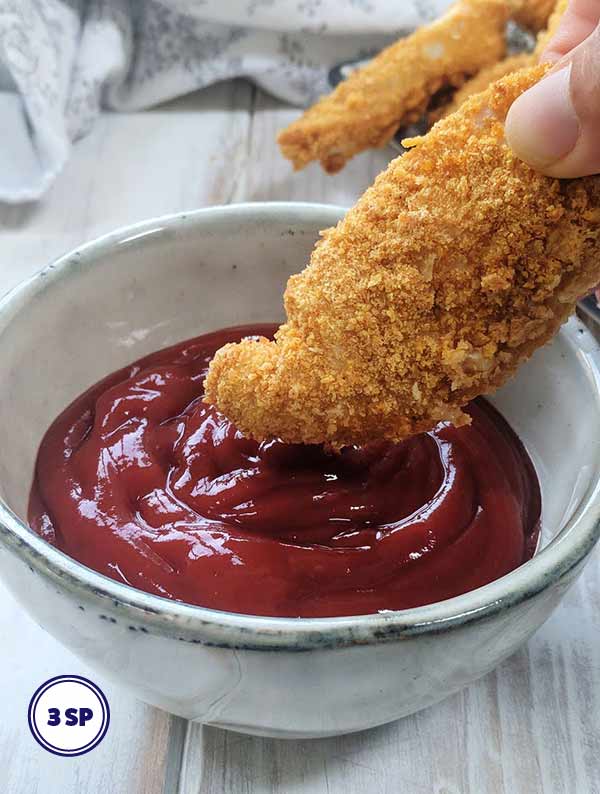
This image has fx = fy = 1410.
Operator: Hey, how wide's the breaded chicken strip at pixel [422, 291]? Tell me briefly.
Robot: Something like 3.7 cm.
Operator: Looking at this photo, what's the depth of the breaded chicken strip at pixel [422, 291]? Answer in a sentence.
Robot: The camera is 22.7 cm from the breaded chicken strip at pixel [422, 291].
